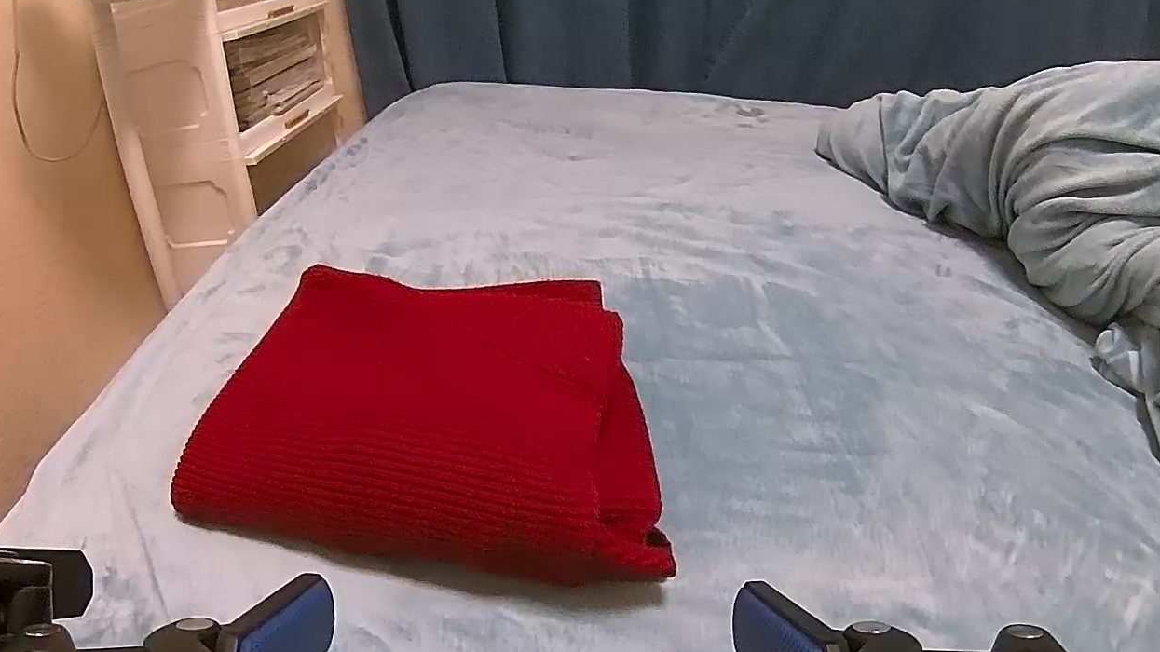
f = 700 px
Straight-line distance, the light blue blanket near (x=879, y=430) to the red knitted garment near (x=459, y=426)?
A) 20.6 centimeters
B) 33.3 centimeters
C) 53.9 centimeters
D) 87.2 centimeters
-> B
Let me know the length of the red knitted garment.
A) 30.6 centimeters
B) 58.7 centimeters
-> A
